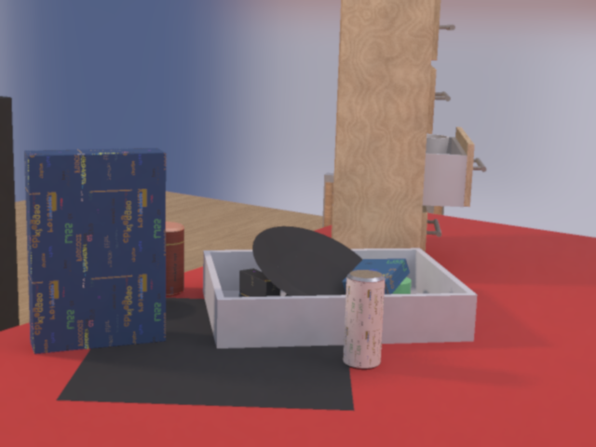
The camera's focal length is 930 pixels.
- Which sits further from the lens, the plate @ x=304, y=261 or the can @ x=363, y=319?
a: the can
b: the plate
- b: the plate
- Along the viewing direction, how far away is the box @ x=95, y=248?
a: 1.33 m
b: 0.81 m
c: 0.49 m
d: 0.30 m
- a: 1.33 m
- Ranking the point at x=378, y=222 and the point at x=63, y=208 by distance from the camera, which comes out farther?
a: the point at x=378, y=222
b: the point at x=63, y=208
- a: the point at x=378, y=222
